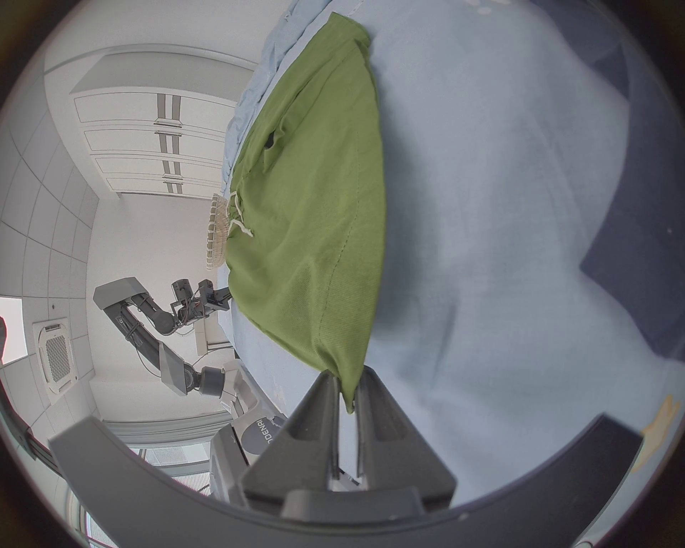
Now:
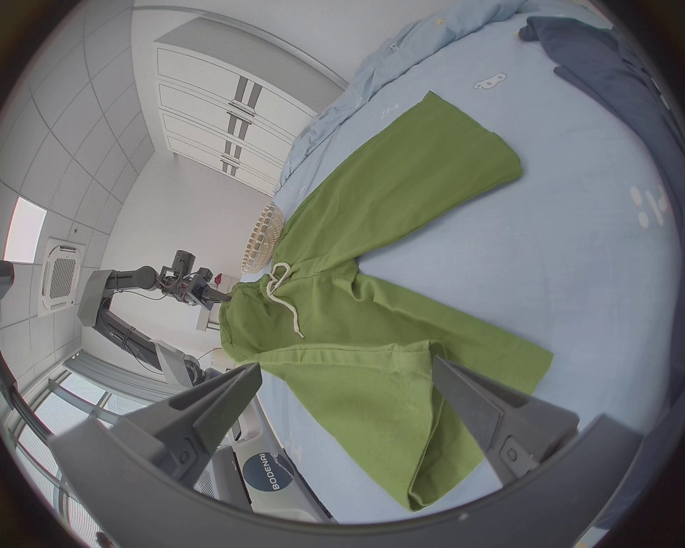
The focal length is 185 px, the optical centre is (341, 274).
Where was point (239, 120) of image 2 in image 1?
[168, 136]
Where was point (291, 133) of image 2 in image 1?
[221, 131]
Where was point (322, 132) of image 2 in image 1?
[245, 116]
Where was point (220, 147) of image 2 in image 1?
[159, 170]
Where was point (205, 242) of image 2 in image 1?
[176, 268]
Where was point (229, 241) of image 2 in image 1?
[199, 259]
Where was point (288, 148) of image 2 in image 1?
[223, 146]
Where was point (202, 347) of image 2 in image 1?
hidden
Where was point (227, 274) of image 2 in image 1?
hidden
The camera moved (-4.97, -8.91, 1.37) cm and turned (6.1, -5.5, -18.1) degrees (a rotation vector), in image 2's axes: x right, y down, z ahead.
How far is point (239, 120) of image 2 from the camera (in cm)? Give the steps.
Match in image 1: (168, 136)
Lens distortion: too large to triangulate
Depth ~ 116.2 cm
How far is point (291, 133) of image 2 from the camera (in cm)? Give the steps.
Match in image 1: (221, 131)
Lens distortion: too large to triangulate
Depth ~ 127.8 cm
